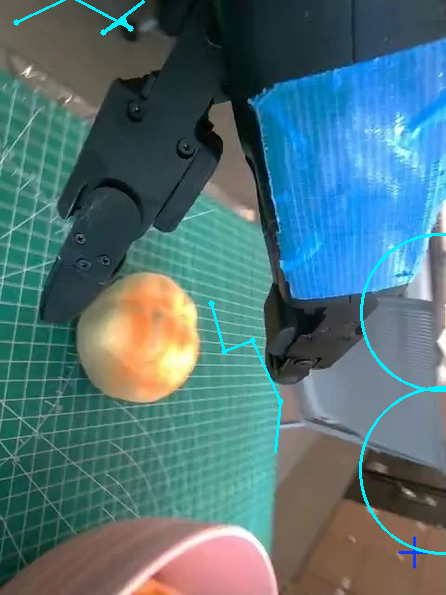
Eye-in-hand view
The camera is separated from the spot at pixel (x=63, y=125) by 20 cm.
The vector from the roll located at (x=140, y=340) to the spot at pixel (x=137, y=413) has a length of 8 cm.
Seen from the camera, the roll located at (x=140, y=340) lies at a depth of 19 cm.
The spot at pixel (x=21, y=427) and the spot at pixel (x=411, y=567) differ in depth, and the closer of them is the spot at pixel (x=21, y=427).
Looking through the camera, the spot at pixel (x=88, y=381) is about 22 cm away.
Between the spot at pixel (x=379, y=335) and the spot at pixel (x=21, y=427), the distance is 79 cm.
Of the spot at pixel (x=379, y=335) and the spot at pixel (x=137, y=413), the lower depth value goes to the spot at pixel (x=137, y=413).
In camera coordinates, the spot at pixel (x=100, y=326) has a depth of 19 cm.
